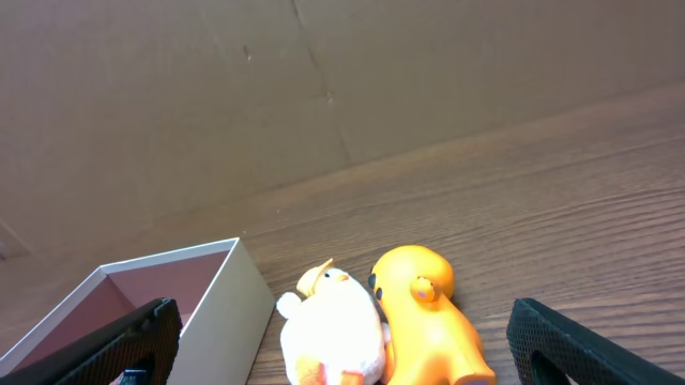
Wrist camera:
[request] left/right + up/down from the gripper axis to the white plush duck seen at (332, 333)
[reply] 0.6 cm left, then 11.8 cm down.
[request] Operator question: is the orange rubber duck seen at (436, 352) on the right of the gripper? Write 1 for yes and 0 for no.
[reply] 1
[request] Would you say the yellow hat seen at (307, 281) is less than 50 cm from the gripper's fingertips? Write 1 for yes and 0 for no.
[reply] 1
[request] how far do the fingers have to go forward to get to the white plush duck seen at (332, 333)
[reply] 10.6 cm.
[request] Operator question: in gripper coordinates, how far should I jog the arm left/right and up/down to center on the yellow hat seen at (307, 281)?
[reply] 3.1 cm left, then 14.1 cm down.
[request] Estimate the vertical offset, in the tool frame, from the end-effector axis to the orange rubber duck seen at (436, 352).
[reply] 10.0 cm down.
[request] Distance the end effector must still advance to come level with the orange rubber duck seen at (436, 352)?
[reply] 7.4 cm.
